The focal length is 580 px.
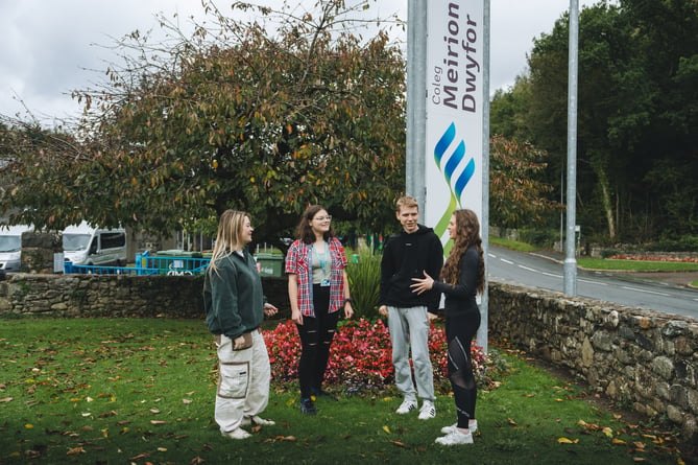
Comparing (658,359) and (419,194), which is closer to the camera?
(658,359)

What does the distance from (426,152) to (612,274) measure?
25.2m

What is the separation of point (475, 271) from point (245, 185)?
19.7ft

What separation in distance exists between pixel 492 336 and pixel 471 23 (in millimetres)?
5072

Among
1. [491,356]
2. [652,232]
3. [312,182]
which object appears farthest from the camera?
[652,232]

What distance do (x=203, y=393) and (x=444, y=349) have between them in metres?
2.77

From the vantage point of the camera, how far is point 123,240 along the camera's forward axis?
28.1 meters

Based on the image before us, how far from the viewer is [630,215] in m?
41.2

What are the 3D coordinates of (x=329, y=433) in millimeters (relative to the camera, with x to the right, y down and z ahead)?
(-164, 1657, 4785)

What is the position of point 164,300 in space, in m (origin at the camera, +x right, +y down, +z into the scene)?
(-4.45, 1.64, 13.95)

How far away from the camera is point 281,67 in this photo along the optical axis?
34.5 feet

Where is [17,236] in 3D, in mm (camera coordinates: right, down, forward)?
(-12583, 158, 21938)

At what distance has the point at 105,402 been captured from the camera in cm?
586

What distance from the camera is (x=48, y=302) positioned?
44.5ft

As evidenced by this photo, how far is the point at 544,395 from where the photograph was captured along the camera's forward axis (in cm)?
604

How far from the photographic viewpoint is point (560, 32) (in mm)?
41594

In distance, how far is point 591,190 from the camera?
4631 centimetres

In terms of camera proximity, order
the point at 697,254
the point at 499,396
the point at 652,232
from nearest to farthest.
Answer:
1. the point at 499,396
2. the point at 697,254
3. the point at 652,232

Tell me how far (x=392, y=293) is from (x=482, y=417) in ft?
4.57

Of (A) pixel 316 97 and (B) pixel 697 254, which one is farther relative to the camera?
(B) pixel 697 254

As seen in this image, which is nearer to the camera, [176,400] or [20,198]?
[176,400]

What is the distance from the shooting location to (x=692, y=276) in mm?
26328

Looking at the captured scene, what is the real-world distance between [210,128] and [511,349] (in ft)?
19.2
